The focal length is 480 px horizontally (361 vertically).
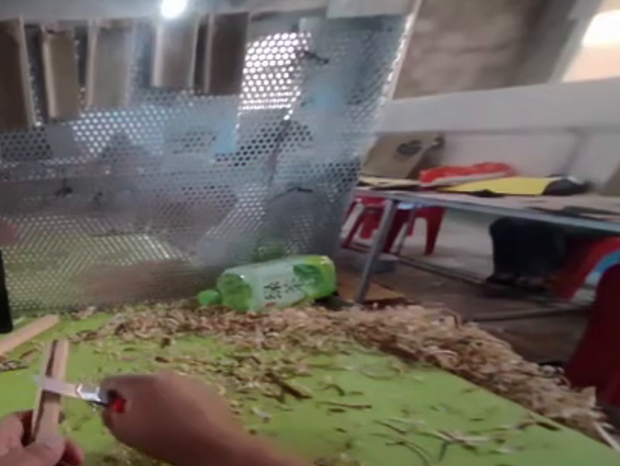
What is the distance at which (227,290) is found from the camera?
2.671 ft

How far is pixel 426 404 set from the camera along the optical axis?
588 mm

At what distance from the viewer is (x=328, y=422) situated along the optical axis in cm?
51.5

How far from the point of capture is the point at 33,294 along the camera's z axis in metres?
0.76

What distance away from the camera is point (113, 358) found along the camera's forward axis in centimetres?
58.1

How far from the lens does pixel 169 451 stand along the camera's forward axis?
31.2 cm

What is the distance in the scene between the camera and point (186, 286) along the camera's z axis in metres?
0.89

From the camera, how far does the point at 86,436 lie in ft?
1.30

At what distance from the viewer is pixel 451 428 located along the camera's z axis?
0.55 m
